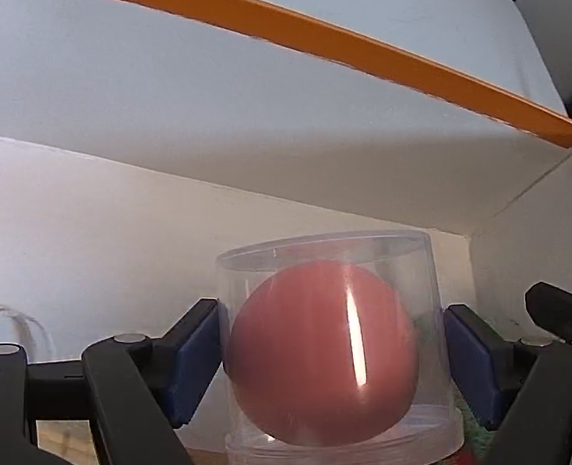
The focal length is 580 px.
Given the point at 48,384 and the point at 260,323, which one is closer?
the point at 48,384

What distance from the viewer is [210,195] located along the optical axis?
294 mm

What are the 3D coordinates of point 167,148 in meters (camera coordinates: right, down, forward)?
(-0.056, -0.039, 0.270)

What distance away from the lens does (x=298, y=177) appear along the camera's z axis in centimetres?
29.4

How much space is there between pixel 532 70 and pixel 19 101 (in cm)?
49.0

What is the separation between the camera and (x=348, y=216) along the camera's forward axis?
0.325m

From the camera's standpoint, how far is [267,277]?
0.137 metres

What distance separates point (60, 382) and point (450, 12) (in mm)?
518

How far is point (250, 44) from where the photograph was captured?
215 millimetres

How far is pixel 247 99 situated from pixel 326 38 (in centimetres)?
4.6

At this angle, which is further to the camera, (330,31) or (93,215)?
(93,215)

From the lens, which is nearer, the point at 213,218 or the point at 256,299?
the point at 256,299

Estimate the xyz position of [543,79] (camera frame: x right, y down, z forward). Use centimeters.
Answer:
(26.4, -15.4, 54.1)

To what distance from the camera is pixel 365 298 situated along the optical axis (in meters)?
0.131

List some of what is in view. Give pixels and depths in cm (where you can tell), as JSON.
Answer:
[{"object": "clear tub", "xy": [327, 280]}, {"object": "box", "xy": [257, 12], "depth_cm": 20.2}]

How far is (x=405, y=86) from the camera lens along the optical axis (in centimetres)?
23.8

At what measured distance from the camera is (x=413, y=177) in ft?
0.972

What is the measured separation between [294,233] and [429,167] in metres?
0.077
